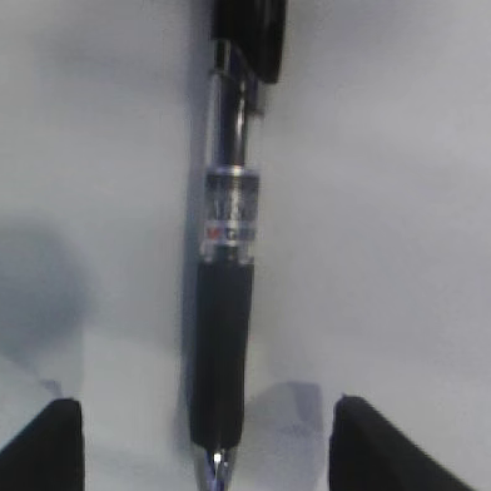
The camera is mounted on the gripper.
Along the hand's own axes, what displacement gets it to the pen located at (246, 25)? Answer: right 0.7 centimeters; up 7.6 centimeters; forward 2.2 centimeters
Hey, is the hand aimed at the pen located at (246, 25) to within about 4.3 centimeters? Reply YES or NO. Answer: NO
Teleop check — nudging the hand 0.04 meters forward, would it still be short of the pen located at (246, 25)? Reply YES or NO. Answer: NO
